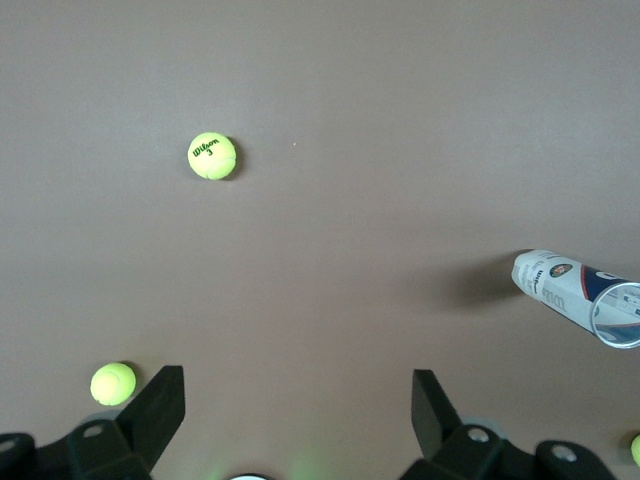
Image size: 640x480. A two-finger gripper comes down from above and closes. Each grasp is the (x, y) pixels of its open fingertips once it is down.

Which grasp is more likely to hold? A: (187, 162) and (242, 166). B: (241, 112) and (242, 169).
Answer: A

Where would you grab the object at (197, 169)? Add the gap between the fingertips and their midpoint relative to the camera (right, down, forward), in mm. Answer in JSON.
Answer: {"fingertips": [[211, 185], [217, 127]], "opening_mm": 87, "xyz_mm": [-163, -131, 580]}

